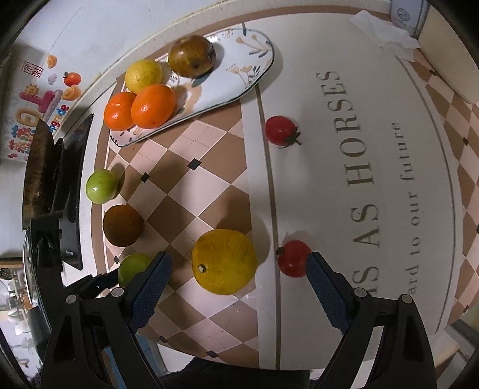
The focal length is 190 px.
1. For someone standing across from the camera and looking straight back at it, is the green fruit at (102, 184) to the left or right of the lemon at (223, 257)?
Right.
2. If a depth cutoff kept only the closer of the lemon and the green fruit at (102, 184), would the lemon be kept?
Yes.
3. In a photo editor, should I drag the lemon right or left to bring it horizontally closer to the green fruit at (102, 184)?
Left.
